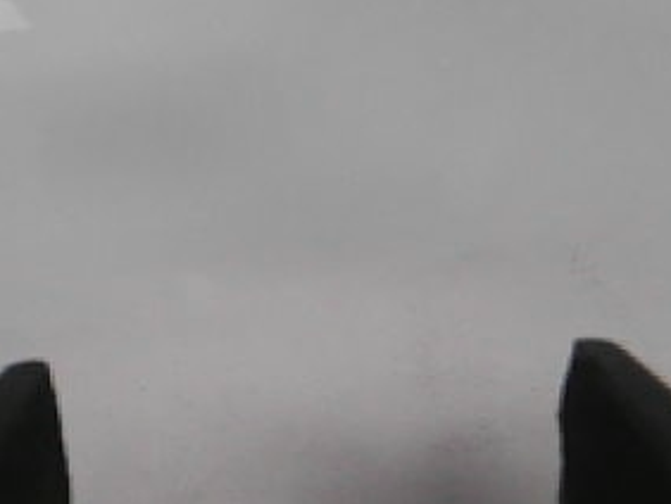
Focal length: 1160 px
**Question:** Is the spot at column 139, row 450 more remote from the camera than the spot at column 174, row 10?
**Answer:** yes

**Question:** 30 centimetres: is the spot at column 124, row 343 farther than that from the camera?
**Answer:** no

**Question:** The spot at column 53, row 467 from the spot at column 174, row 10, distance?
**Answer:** 12 centimetres

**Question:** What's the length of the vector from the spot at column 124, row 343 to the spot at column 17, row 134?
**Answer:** 5 centimetres

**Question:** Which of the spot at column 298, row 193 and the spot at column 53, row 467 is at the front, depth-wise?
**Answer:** the spot at column 53, row 467

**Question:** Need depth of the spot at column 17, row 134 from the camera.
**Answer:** 24 centimetres

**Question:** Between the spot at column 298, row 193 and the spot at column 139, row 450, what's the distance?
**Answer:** 7 centimetres

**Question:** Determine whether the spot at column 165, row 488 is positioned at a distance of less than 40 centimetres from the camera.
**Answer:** yes

